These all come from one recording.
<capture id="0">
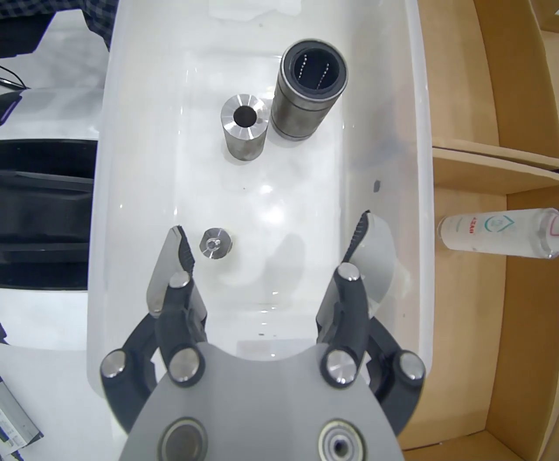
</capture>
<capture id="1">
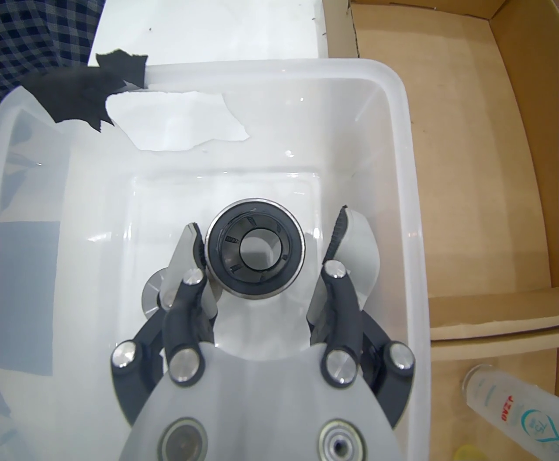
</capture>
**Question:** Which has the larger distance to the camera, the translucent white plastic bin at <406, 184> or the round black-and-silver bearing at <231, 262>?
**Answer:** the round black-and-silver bearing

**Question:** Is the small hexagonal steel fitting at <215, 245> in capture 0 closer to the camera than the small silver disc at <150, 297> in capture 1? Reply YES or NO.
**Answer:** NO

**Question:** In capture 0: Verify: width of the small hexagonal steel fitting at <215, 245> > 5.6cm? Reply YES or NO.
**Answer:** NO

